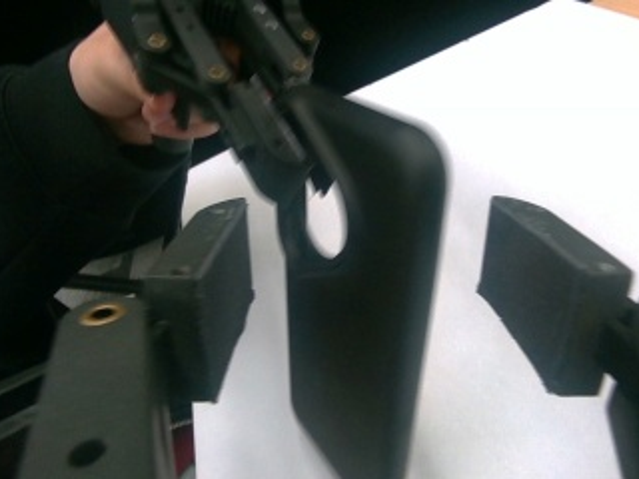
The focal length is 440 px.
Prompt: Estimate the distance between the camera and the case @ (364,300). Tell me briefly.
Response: Somewhere near 12.9 centimeters.

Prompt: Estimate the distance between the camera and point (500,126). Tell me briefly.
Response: Somewhere near 38.0 centimeters.

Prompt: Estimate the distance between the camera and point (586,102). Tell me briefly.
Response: Somewhere near 36.1 centimeters.

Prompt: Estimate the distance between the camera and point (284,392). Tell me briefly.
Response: Somewhere near 27.9 centimeters.

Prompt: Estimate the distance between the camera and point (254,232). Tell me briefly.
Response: Somewhere near 39.9 centimeters.

